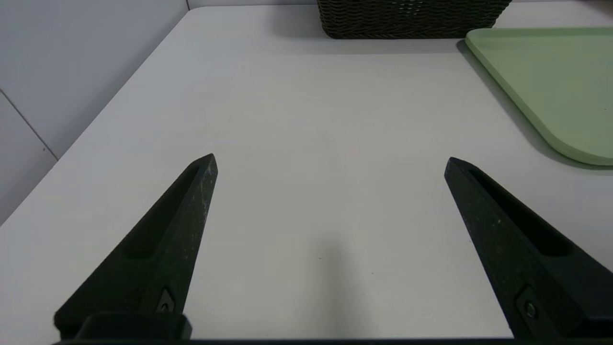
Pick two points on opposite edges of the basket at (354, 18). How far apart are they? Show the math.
Real size ~ 23.6 cm
Opposite edges: (320, 19), (495, 19)
Apparent size = 495 - 320 = 175 px
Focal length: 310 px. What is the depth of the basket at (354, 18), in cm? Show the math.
Distance from the camera = focal length * real size / apparent size = 310 * 23.6 / 175 = 41.8 cm
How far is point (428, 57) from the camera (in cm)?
39.4
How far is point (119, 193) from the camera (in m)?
0.236
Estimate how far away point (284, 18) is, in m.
0.507
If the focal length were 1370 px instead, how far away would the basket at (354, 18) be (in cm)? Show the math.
Distance from the camera = focal length * real size / apparent size = 1370 * 23.6 / 175 = 184.8 cm
